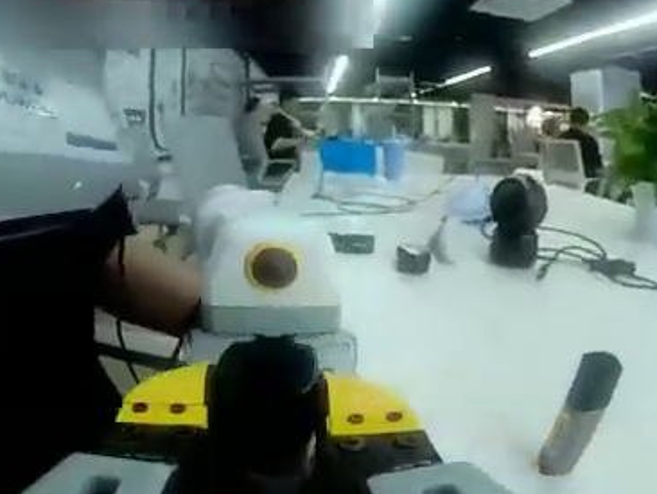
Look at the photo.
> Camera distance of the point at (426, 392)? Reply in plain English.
Seen from the camera, the point at (426, 392) lies at a depth of 284 mm.
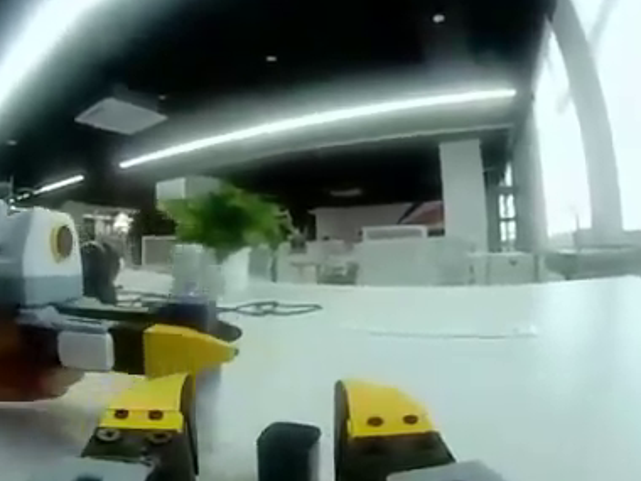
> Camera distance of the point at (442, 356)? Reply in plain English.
Seen from the camera, the point at (442, 356) lies at a depth of 400 mm.
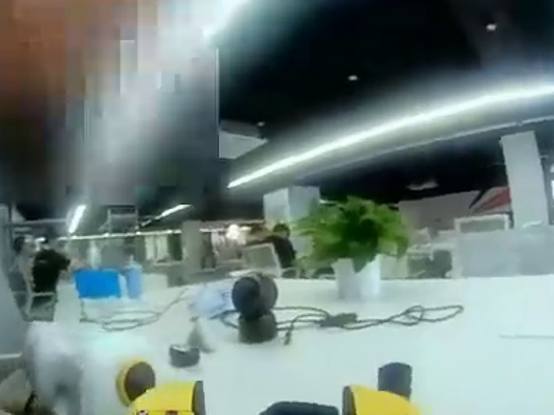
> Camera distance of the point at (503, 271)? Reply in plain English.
Seen from the camera, the point at (503, 271) lies at a depth of 1068 mm.
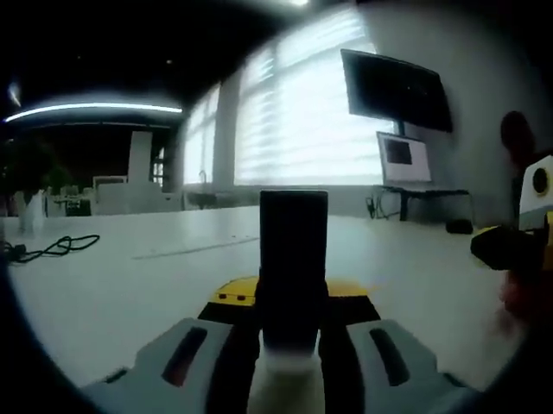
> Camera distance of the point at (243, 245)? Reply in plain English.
Seen from the camera, the point at (243, 245) lies at a depth of 378 mm.
